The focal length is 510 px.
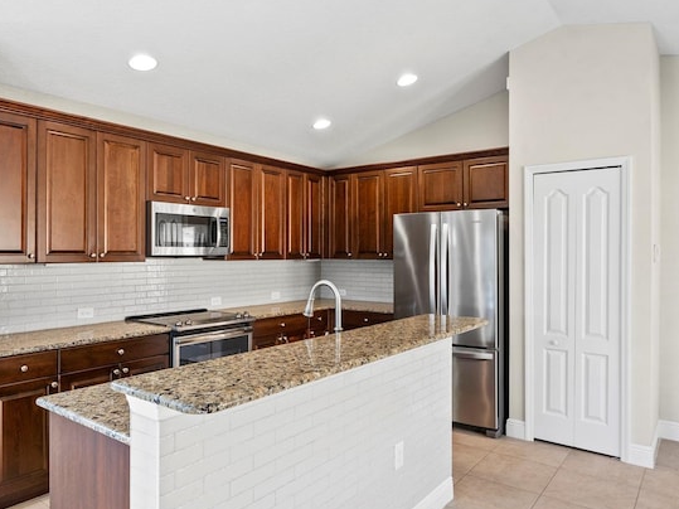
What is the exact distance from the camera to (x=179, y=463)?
1478mm

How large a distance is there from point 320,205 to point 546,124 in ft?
8.31

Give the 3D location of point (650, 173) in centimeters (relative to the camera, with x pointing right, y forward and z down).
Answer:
(217, 358, -57)

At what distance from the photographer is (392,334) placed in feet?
8.25

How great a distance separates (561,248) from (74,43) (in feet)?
11.8

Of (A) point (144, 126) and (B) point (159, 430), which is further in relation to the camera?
(A) point (144, 126)

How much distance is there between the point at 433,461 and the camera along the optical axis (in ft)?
9.41

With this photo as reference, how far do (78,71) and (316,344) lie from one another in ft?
8.03

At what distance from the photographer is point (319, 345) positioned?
221 cm

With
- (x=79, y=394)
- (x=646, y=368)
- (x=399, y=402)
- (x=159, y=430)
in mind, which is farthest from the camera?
(x=646, y=368)

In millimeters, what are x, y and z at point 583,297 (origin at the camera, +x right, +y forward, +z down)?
(1824, 3829, 324)

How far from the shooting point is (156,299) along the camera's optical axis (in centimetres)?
436

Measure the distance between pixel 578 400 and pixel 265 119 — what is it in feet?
11.2

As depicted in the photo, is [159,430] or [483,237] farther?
[483,237]

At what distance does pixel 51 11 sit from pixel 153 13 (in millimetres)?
513

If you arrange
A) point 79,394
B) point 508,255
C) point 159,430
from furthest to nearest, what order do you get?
point 508,255 → point 79,394 → point 159,430

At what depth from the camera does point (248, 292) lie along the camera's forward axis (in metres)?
5.27

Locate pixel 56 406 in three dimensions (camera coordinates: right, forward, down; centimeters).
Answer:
(-103, 186, 55)

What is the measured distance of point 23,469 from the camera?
2.97 metres

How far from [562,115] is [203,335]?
324 centimetres

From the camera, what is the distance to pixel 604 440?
3742 mm

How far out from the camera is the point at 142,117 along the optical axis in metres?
4.01

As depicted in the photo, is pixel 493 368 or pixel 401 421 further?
pixel 493 368
